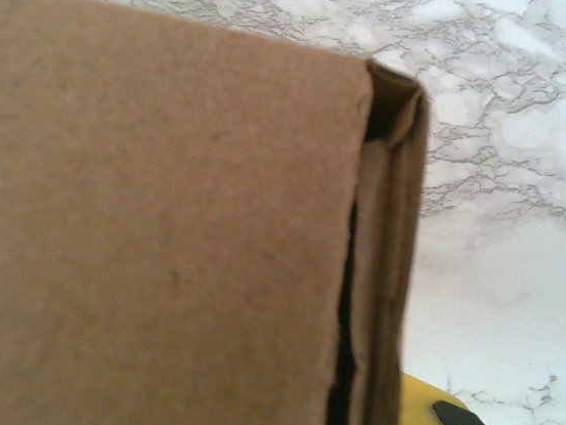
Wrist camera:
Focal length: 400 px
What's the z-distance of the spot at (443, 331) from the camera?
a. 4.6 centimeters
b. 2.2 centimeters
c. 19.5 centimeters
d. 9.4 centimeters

c

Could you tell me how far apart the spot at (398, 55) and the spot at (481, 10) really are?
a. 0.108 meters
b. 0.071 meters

b

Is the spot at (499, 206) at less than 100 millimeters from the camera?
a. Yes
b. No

b

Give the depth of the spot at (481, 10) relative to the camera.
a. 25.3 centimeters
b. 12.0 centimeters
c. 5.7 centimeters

a

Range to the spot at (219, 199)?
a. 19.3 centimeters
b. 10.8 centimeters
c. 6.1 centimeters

c

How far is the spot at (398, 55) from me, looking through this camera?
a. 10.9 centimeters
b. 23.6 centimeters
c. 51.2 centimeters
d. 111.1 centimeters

b

